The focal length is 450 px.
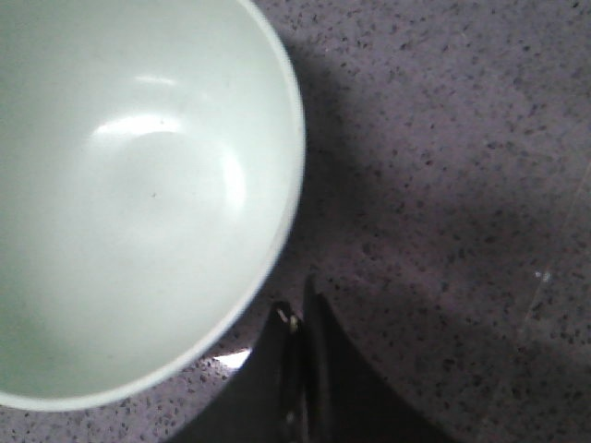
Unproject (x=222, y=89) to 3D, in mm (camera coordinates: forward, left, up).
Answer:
(164, 25, 43)

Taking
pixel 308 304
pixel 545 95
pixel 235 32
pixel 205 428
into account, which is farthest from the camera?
pixel 545 95

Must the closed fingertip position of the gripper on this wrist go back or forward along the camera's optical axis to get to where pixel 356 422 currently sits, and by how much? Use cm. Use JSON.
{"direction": "back", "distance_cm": 5.2}

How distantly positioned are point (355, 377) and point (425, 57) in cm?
13.6

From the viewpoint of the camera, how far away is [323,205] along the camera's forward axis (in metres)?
0.17

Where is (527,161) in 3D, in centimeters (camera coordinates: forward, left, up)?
(16.1, -8.3, 1.7)

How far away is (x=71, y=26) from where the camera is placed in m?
0.15

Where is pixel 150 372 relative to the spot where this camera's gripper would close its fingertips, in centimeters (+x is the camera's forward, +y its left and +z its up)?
(-0.6, 3.7, -0.7)

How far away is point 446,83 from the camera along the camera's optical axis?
171 mm

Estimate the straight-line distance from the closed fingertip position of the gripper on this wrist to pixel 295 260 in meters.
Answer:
0.05

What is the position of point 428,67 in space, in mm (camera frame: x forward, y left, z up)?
(174, -52, 54)

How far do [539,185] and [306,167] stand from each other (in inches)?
3.24

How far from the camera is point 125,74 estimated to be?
169 millimetres

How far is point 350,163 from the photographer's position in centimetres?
17.1

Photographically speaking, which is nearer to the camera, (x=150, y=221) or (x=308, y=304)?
(x=308, y=304)

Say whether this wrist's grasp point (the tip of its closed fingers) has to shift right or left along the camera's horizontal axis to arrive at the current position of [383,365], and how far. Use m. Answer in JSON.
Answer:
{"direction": "right", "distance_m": 0.028}

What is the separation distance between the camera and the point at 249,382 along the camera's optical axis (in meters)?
0.08

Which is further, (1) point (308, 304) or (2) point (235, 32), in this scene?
(2) point (235, 32)

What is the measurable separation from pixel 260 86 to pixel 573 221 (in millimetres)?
114

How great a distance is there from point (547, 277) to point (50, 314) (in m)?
0.17

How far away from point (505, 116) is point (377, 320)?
0.284 feet

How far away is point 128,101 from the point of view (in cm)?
17.5

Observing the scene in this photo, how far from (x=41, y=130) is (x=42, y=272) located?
0.05 metres

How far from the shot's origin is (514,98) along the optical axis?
0.545 feet

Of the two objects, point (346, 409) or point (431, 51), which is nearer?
point (346, 409)

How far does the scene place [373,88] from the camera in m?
0.18

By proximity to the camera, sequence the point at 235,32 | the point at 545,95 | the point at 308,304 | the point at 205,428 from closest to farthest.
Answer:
the point at 205,428, the point at 308,304, the point at 235,32, the point at 545,95
